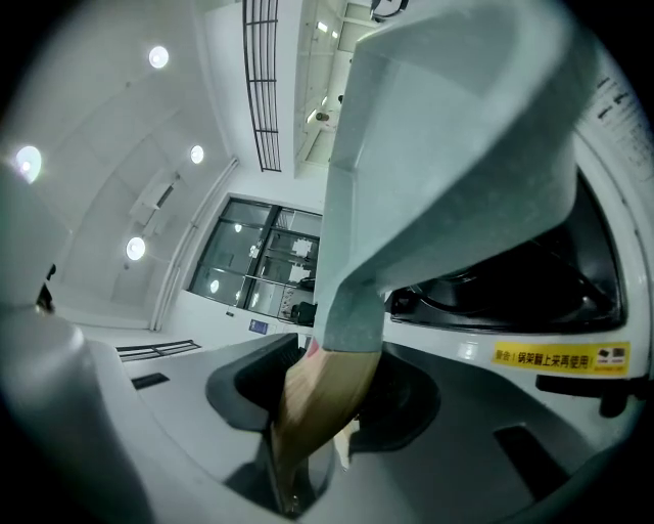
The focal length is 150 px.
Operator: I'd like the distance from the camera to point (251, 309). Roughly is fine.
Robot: 357 centimeters
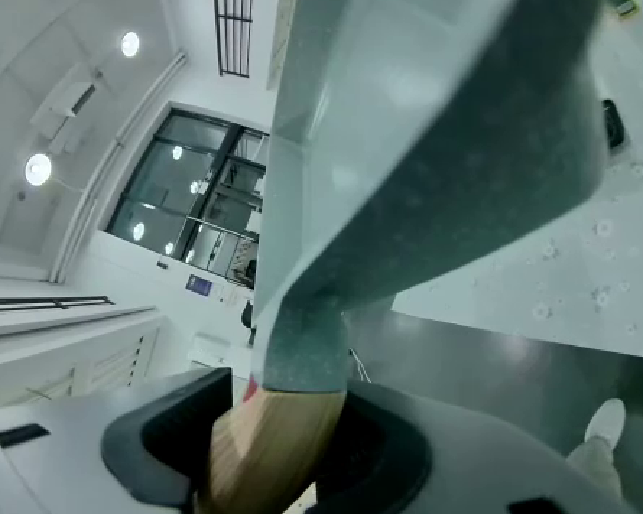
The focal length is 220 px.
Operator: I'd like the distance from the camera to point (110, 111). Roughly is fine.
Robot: 250 centimeters
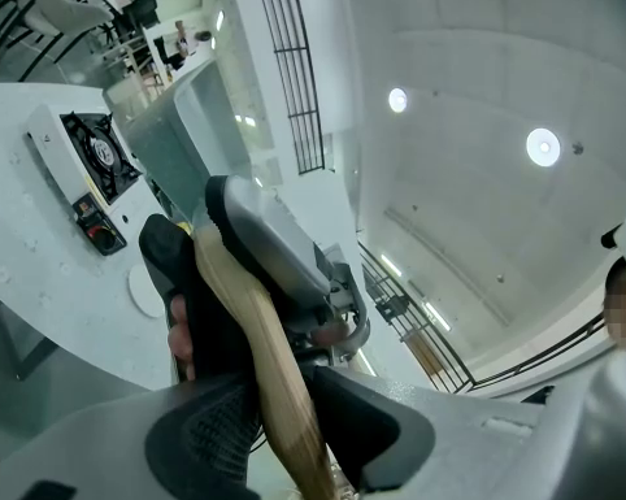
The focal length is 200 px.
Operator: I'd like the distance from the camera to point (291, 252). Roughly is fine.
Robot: 10 centimeters
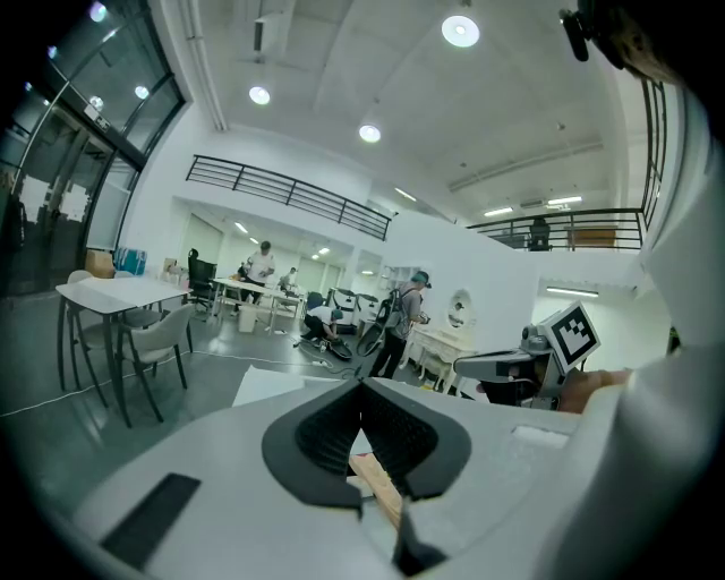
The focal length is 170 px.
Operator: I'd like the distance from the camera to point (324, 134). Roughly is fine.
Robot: 343 centimeters
